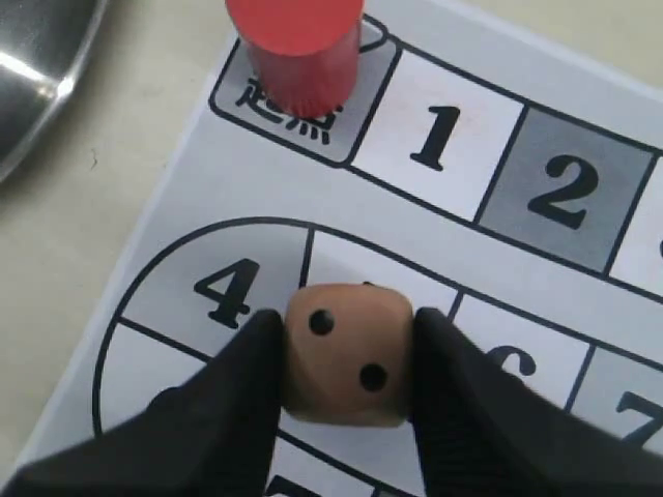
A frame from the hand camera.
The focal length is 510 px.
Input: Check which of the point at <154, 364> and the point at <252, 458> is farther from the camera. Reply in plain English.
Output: The point at <154, 364>, I'd say.
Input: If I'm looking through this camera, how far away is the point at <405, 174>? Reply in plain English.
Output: Approximately 0.174 m.
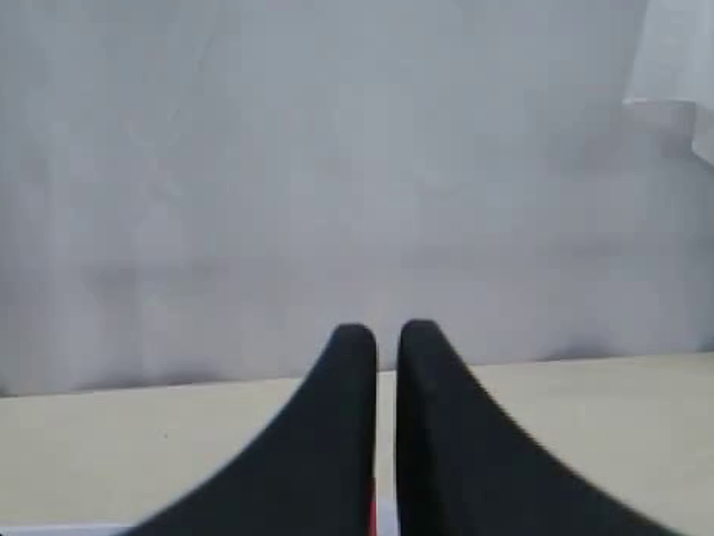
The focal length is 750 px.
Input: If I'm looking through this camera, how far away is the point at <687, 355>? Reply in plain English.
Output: Approximately 0.757 m.
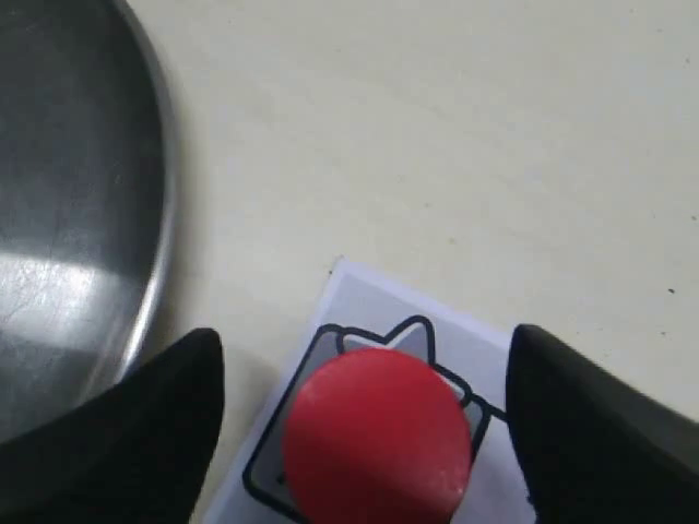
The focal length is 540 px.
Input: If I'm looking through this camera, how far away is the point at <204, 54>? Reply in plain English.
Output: Approximately 0.188 m.
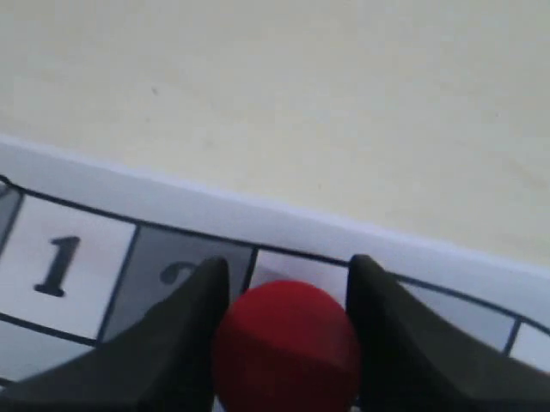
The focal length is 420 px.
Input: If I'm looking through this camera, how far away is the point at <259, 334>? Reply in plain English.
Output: Approximately 0.098 m.
